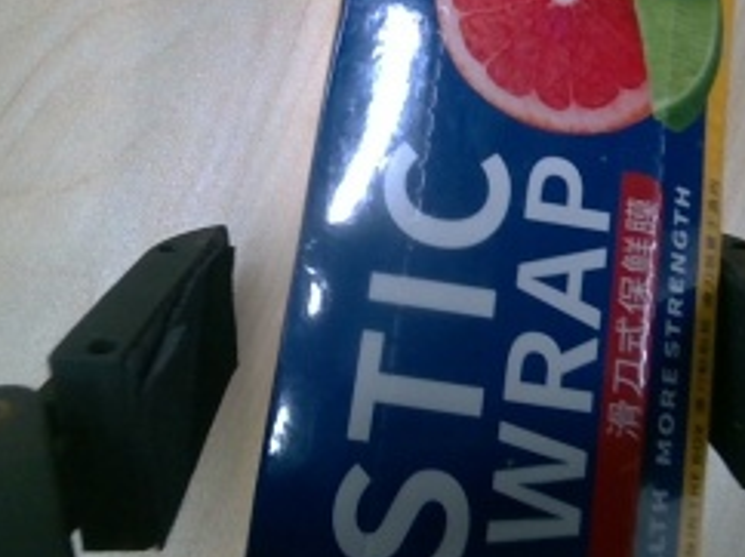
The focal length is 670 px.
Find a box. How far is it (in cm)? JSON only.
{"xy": [487, 435], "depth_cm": 6.9}
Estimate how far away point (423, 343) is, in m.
0.070
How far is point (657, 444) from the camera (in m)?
0.071
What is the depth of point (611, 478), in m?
0.069
